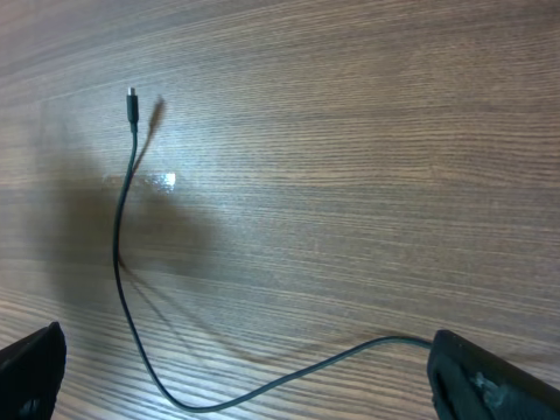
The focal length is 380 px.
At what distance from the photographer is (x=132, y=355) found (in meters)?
0.347

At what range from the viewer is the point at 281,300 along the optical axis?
30.0 centimetres

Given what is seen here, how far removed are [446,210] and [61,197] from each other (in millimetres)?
371

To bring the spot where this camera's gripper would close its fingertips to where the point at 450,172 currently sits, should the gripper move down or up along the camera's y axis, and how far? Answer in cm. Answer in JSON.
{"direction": "up", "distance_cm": 6.0}

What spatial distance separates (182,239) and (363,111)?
0.609ft

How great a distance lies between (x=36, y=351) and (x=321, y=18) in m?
0.299

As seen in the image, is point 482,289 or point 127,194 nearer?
point 482,289

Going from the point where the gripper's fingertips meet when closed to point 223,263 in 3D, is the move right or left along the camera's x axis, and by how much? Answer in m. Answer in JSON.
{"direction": "left", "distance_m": 0.040}

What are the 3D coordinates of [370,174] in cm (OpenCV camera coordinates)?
(6.5, -2.6, 28.1)

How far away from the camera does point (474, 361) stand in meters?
0.081

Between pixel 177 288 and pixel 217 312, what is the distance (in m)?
0.044

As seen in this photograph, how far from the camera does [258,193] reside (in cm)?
31.1

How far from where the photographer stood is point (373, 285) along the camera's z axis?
0.277 metres

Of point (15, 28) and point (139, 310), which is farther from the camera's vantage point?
point (15, 28)

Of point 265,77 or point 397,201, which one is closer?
point 397,201

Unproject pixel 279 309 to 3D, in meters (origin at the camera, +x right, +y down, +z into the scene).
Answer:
(-0.001, 0.079, 0.300)

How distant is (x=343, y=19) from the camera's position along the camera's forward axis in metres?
0.294

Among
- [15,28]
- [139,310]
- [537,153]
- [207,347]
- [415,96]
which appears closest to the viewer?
[537,153]

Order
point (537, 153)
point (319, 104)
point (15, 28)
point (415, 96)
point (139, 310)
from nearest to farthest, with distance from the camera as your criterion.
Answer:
1. point (537, 153)
2. point (415, 96)
3. point (319, 104)
4. point (139, 310)
5. point (15, 28)

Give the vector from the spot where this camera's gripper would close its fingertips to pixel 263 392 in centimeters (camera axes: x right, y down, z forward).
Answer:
(-0.4, 10.0, 18.3)

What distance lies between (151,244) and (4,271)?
223 mm

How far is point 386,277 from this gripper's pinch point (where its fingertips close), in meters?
0.199

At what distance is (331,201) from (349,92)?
0.271 feet

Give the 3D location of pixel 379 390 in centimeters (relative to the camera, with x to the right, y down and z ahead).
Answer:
(7.0, 12.7, 27.2)

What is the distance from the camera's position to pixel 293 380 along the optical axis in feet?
0.962

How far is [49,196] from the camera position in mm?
397

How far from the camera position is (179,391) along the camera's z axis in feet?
1.075
